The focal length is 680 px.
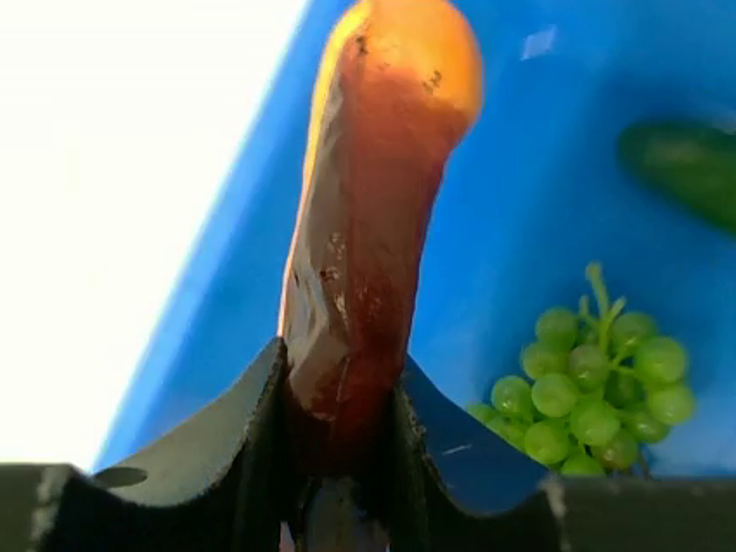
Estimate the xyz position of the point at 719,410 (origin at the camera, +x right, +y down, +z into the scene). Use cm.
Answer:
(15.3, 5.8, 30.1)

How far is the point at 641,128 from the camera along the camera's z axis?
30.4cm

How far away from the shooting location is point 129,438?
28.6 cm

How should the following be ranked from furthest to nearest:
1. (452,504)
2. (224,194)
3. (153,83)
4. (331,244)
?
(153,83) > (224,194) > (331,244) > (452,504)

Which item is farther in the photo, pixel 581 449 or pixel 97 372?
pixel 97 372

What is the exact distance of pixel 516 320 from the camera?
0.340 meters

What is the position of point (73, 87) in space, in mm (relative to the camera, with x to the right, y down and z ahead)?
(-211, -137, 472)

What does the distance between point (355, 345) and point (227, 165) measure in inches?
12.83

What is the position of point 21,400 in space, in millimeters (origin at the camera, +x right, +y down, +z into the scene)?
(-261, 92, 493)

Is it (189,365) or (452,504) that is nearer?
(452,504)

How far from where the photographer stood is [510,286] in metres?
0.342

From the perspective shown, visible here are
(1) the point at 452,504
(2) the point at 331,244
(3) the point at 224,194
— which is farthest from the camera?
(3) the point at 224,194

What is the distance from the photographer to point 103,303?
45.9cm

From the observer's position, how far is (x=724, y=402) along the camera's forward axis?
0.985 feet

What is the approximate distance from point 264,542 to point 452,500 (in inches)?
1.87

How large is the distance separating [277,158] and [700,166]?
175 mm

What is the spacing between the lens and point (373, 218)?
0.365 feet

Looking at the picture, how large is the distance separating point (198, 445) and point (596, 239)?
27.3 centimetres

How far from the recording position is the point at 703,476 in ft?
0.990

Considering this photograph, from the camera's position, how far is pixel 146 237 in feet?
1.451

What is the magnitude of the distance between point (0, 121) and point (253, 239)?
34.6 cm

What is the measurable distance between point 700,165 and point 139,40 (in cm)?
35.4

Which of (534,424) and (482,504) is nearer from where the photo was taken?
(482,504)
